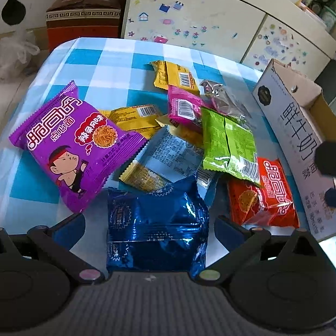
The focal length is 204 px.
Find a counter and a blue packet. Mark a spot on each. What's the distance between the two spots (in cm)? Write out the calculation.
Counter: at (113, 52), depth ≈ 30.5 cm
Blue packet: at (157, 227), depth ≈ 12.1 cm
Offset in the image plane ≈ 24.5 cm
Depth offset = 30.5 - 12.1 = 18.4 cm
Straight-line distance = √(offset in the image plane² + depth offset²) = √(24.5² + 18.4²) = 30.6 cm
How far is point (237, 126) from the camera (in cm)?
20.2
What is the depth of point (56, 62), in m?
0.27
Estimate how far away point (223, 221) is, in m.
0.12
